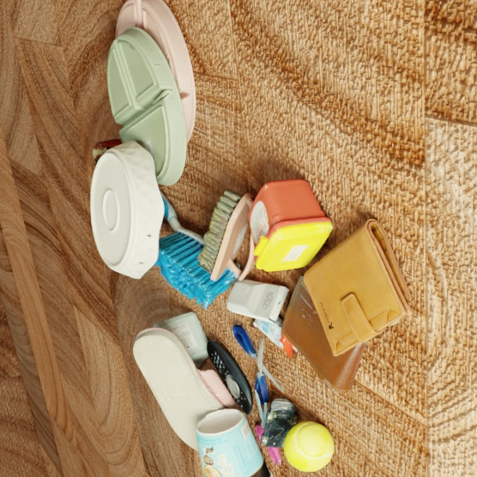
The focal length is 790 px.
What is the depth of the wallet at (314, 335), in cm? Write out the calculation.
Edges: (288, 304), (355, 374)
Real size ≈ 11.6 cm
Apparent size = √((355 - 288)² + (374 - 304)²) = 97 px
Distance = focal length · real size / apparent size = 790 · 11.6 / 97 = 94.5 cm
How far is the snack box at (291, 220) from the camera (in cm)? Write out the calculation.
Edges: (292, 179), (292, 269)
Real size ≈ 10.3 cm
Apparent size = 269 - 179 = 90 px
Distance = focal length · real size / apparent size = 790 · 10.3 / 90 = 90.4 cm
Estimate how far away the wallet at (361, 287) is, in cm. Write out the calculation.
Edges: (332, 249), (377, 335)
Real size ≈ 10.3 cm
Apparent size = √((377 - 332)² + (335 - 249)²) = 97 px
Distance = focal length · real size / apparent size = 790 · 10.3 / 97 = 83.9 cm
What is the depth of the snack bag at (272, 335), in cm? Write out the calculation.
Edges: (255, 319), (295, 355)
Real size ≈ 7.2 cm
Apparent size = √((295 - 255)² + (355 - 319)²) = 54 px
Distance = focal length · real size / apparent size = 790 · 7.2 / 54 = 105.3 cm
